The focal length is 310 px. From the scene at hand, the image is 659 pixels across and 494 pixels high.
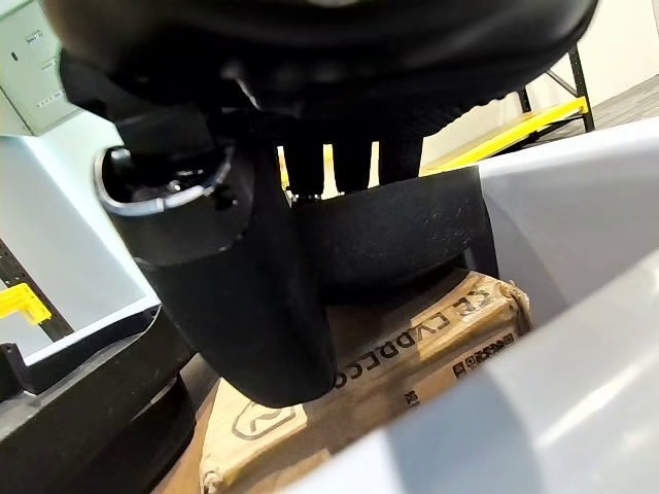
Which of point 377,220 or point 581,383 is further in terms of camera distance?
point 377,220

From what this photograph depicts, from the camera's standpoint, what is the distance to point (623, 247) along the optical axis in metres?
0.129

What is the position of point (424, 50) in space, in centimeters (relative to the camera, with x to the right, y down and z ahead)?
(1.4, -3.0, 4.6)

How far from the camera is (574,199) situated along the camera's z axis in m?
0.135

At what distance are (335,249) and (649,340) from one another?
6.7cm

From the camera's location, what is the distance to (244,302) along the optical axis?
6.3 centimetres

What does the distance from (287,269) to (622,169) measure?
0.142m

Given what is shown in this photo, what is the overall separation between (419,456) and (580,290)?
133 mm

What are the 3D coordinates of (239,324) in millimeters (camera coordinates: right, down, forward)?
(-19, 14, 65)

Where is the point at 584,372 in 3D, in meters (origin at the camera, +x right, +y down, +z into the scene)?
(0.048, 0.022, 0.059)

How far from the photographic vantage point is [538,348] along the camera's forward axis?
0.212 ft

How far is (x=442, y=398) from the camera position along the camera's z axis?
0.217ft

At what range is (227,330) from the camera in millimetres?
66

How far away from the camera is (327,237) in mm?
83

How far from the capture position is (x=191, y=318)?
2.50 inches

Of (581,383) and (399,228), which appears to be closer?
(581,383)

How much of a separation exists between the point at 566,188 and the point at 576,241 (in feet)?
0.079

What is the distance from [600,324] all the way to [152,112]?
0.092 meters

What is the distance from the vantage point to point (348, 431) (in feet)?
0.323
